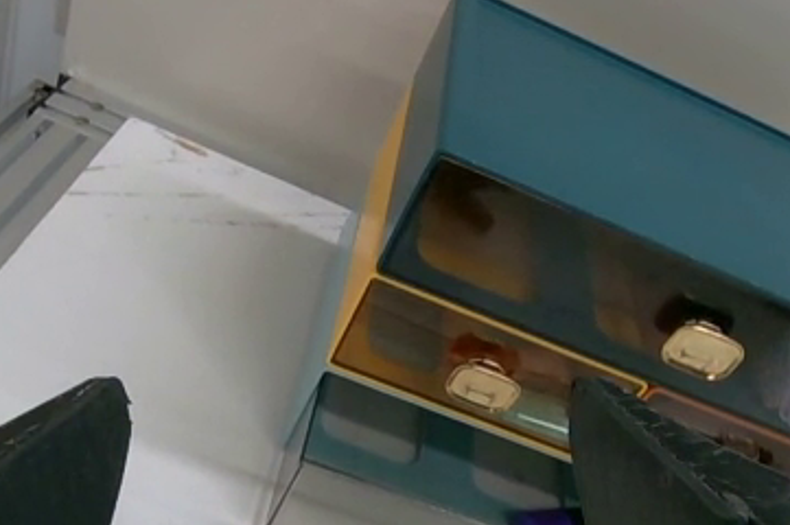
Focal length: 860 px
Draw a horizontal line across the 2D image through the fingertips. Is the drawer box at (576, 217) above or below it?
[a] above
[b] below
a
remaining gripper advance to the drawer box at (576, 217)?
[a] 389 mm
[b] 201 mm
b
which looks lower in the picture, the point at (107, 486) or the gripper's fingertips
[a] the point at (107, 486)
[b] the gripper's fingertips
a
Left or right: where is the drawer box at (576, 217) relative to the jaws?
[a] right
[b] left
a
